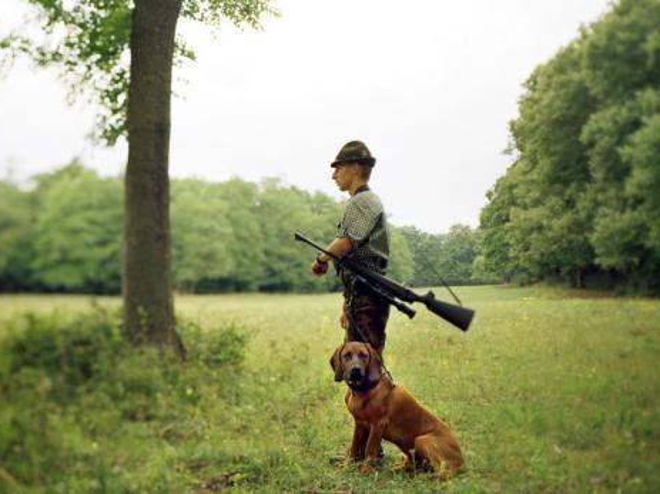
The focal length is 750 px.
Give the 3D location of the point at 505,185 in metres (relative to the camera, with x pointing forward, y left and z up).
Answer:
(6.08, -1.42, 0.50)

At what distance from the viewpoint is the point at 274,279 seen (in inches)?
243

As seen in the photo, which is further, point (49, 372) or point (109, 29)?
point (109, 29)

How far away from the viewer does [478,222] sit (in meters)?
6.37

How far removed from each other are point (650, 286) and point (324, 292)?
2.67m

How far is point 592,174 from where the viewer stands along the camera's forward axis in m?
5.23

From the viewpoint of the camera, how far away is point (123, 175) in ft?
19.3

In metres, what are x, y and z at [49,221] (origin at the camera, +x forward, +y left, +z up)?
(4.55, 1.72, 0.16)

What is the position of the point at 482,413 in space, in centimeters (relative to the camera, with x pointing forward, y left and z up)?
(655, -133, -146)

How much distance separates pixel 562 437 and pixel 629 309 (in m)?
1.15

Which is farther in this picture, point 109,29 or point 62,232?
point 109,29

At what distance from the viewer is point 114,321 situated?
571 cm

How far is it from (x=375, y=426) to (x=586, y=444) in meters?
1.57

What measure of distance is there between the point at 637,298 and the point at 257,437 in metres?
3.31

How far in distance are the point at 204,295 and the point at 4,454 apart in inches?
93.2

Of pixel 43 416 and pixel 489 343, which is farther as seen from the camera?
pixel 489 343

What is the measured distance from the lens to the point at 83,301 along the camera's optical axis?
529 cm

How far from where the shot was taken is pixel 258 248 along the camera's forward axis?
235 inches

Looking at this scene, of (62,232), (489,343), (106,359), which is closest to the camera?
(62,232)

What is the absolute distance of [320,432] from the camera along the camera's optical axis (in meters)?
6.60

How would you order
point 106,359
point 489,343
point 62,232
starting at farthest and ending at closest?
point 489,343 → point 106,359 → point 62,232

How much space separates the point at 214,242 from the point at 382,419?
6.20 ft

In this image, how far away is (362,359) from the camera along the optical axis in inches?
212
